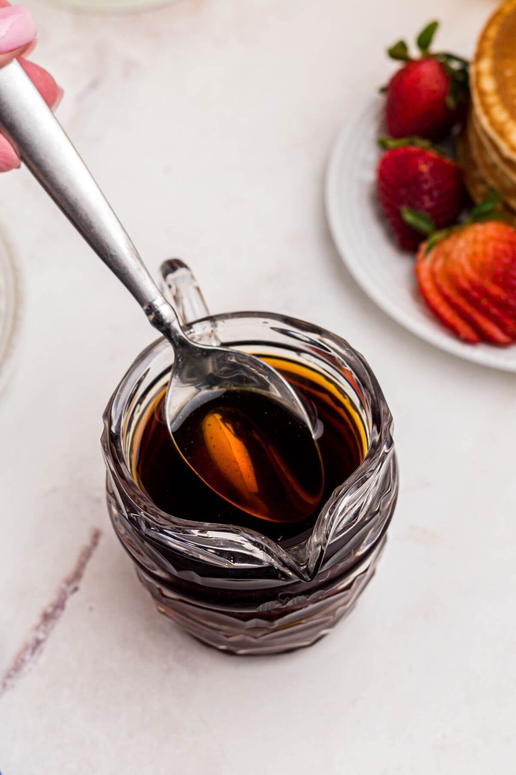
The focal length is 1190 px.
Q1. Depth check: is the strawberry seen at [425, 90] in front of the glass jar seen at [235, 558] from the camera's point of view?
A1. No.

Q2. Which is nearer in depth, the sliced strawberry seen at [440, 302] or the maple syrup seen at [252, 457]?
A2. The maple syrup sits closer.

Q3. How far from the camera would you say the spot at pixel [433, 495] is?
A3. Looks like 37.4 cm.

